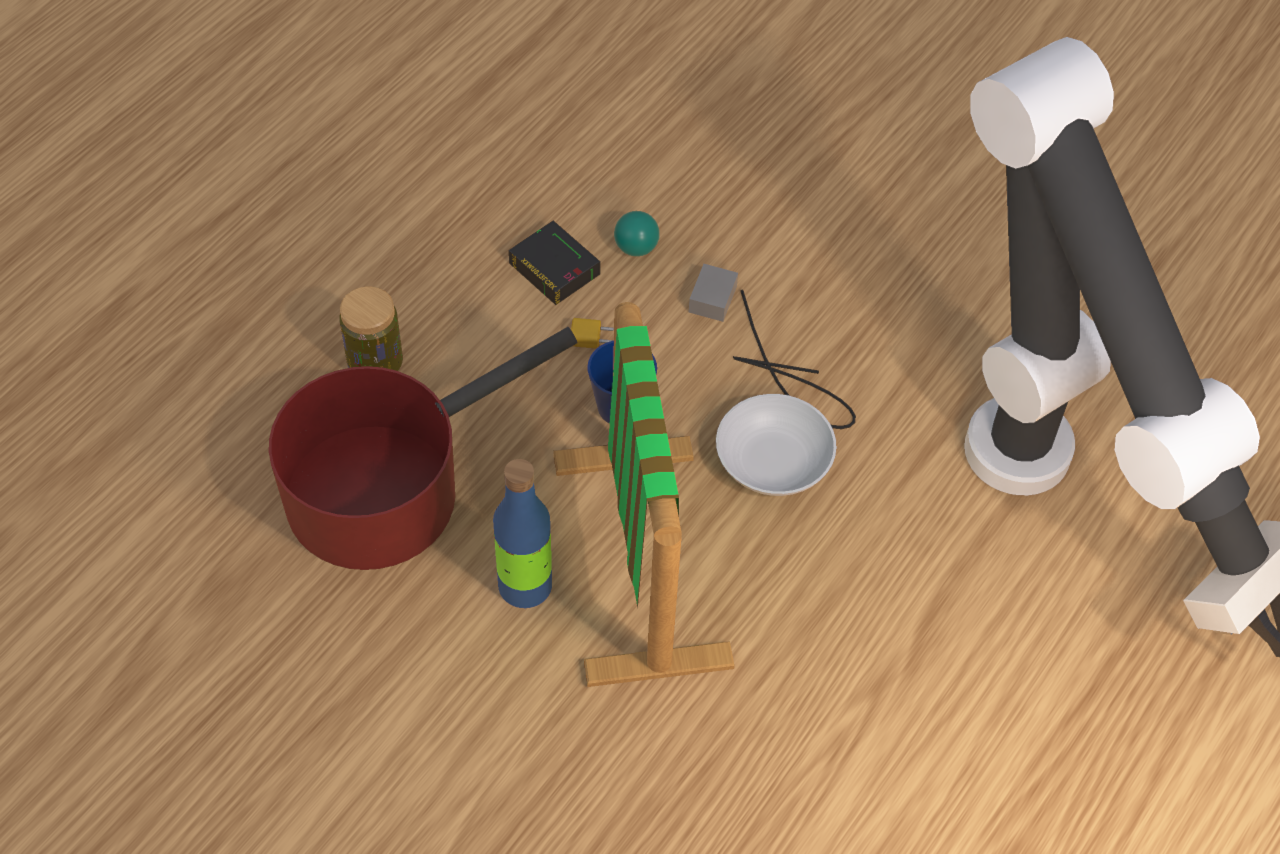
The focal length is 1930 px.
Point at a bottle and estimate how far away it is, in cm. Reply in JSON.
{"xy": [522, 540], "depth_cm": 201.1}
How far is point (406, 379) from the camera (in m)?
2.164
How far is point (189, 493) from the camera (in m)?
2.202
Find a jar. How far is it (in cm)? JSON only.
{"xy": [370, 329], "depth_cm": 220.9}
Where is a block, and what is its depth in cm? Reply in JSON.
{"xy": [713, 292], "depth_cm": 235.0}
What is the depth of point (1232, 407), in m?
1.881
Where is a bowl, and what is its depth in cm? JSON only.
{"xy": [776, 444], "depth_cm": 225.3}
